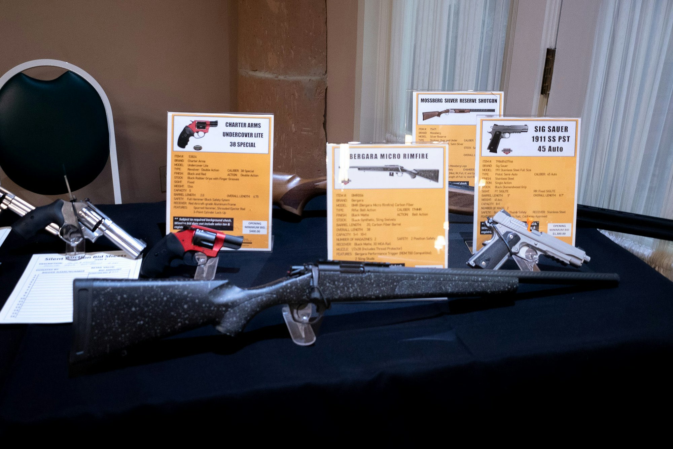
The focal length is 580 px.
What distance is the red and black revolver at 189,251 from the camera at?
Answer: 110 cm
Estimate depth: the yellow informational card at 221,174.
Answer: 117 cm
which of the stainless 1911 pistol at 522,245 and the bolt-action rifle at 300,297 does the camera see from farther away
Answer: the stainless 1911 pistol
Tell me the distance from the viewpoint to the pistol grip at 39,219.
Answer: 111 cm
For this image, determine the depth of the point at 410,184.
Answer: 107 cm
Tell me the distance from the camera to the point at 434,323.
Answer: 99 cm
